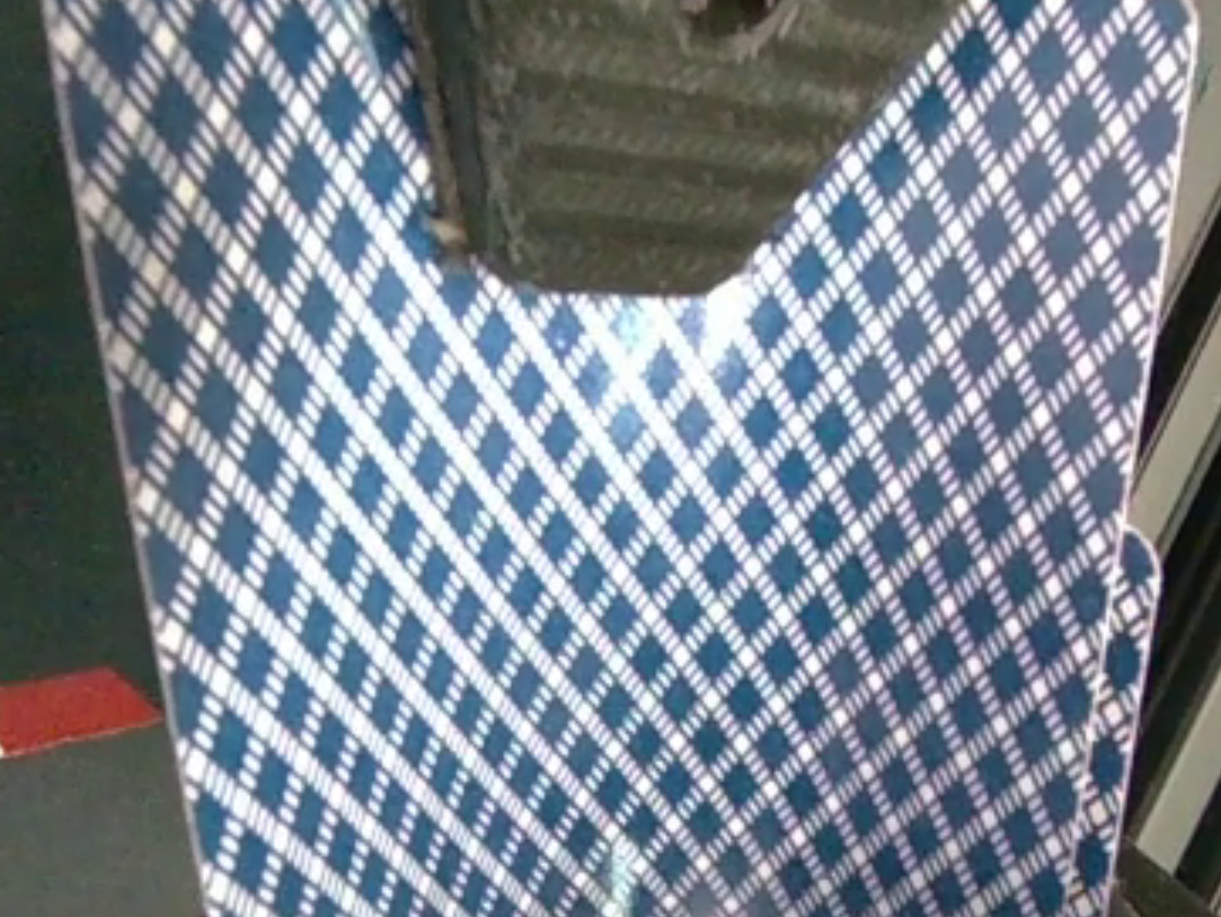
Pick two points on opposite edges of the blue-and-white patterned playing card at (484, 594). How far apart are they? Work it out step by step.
Physical span ≈ 5.2 cm
Edge pixels: (145, 574), (1111, 633)
Span in the image = √((1111 - 145)² + (633 - 574)²) = 968 px
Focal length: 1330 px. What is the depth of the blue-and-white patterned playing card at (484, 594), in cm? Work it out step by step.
Depth = focal length × physical span / span in the image = 1330 × 5.2 / 968 = 7.1 cm
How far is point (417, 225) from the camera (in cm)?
6.4
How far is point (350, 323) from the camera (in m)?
0.07
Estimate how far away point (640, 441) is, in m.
0.07
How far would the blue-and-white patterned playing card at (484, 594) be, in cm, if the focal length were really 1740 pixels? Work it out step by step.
Depth = focal length × physical span / span in the image = 1740 × 5.2 / 968 = 9.3 cm
